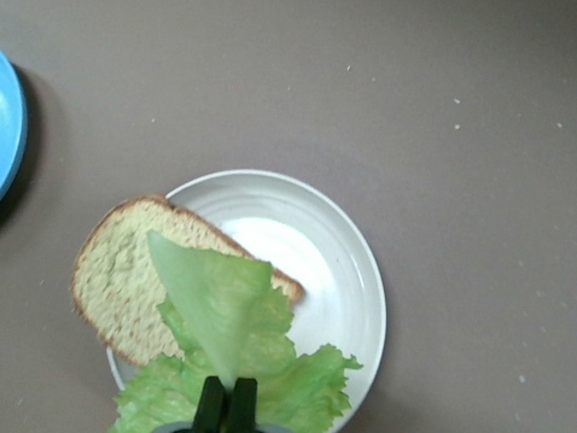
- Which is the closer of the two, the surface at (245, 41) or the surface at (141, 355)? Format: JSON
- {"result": "surface at (141, 355)"}
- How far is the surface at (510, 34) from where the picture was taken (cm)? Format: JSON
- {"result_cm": 34.3}
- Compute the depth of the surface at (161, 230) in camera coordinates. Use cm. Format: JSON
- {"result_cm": 31.7}
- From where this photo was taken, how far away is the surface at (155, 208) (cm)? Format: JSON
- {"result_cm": 31.9}
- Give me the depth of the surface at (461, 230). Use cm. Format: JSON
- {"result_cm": 32.2}
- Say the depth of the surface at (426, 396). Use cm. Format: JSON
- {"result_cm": 30.5}
